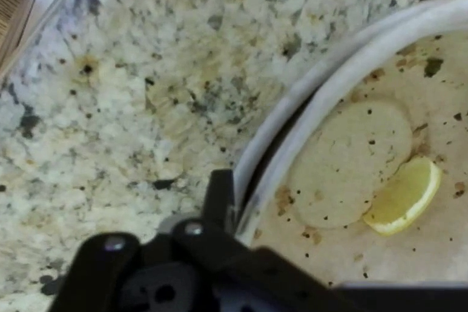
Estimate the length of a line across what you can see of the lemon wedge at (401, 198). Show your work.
Actual size: about 5.6 cm
Opposite edges: (372, 229), (436, 164)
Apparent size = sqrt((436 - 372)^2 + (229 - 164)^2) = 91 px
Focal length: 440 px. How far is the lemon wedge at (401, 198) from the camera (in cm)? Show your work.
Distance = focal length * actual size / apparent size = 440 * 5.6 / 91 = 27.1 cm
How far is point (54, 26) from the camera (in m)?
0.184
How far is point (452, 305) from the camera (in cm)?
9.1
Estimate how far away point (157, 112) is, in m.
0.210
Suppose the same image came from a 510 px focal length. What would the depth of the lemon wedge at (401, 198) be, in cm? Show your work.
Distance = focal length * actual size / apparent size = 510 * 5.6 / 91 = 31.4 cm
